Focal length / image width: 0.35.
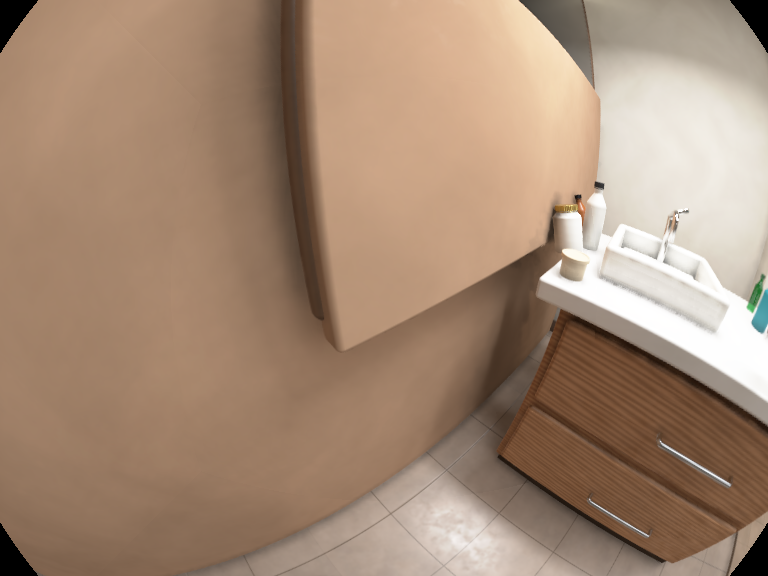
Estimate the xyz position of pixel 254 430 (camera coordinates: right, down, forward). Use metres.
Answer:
(-0.246, 0.270, 0.425)

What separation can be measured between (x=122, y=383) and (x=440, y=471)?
1.116 metres

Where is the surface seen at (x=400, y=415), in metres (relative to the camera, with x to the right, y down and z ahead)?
(0.048, 0.372, 0.732)

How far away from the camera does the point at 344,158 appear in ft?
0.827

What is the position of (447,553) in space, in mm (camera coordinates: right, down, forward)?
(226, 944, 614)

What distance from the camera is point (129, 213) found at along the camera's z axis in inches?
7.99

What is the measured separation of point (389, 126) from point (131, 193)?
0.307 metres

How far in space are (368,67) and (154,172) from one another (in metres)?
0.263

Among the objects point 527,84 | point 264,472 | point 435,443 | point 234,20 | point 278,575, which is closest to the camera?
point 234,20

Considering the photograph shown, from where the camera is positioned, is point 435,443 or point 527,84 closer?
point 527,84

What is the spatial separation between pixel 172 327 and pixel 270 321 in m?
0.148

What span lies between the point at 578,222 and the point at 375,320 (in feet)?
2.124

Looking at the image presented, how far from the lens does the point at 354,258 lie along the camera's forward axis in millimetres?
308

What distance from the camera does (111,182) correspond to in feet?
0.572

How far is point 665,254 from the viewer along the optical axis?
1.818ft

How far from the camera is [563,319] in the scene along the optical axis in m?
0.572

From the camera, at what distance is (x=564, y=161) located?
0.627 m

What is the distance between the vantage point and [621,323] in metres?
0.399

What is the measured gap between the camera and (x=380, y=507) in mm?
807

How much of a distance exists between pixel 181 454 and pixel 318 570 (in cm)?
73.8

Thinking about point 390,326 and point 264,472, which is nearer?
point 390,326

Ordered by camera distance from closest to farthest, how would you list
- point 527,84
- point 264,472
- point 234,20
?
1. point 234,20
2. point 527,84
3. point 264,472

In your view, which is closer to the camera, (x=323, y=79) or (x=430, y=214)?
(x=323, y=79)
